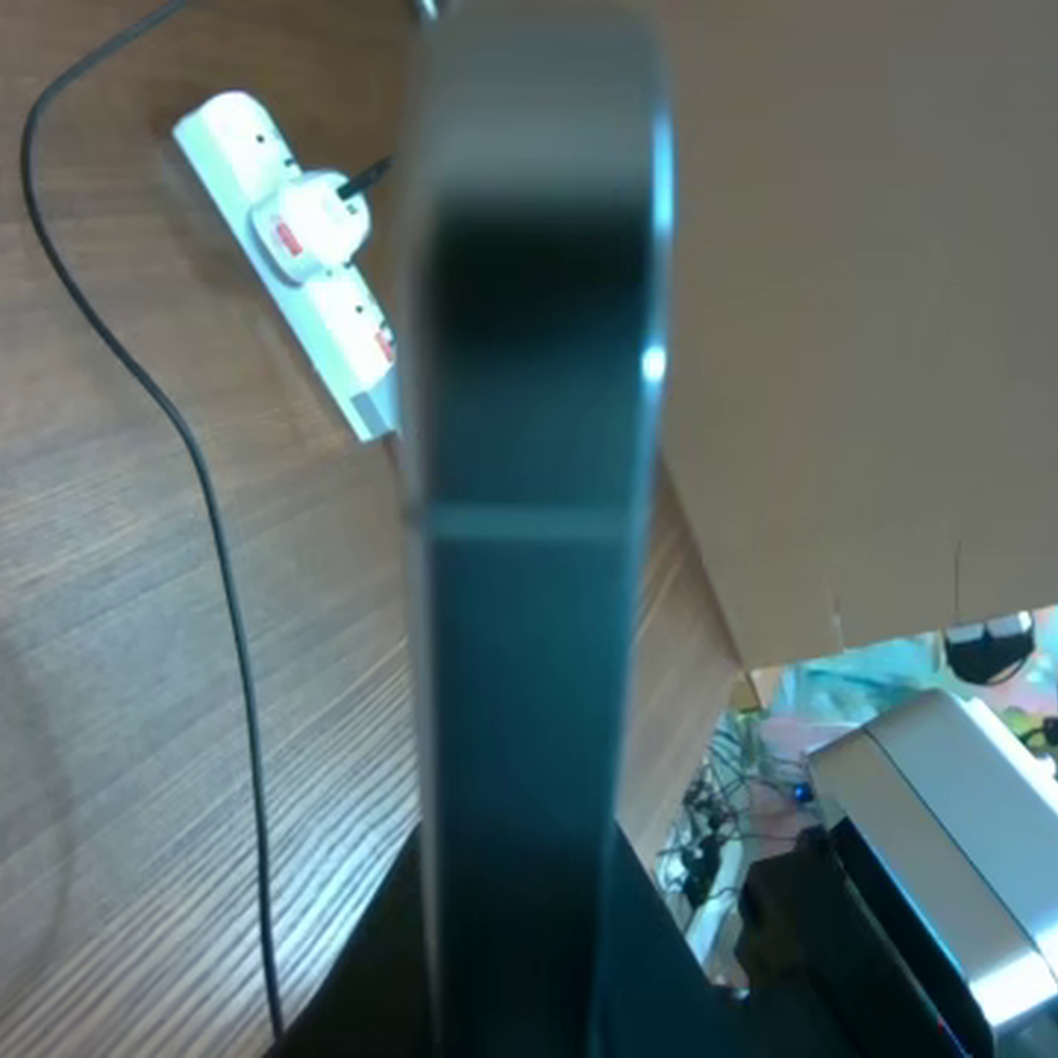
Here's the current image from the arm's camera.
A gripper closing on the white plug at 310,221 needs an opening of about 6 centimetres.
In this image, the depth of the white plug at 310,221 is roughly 51 centimetres.
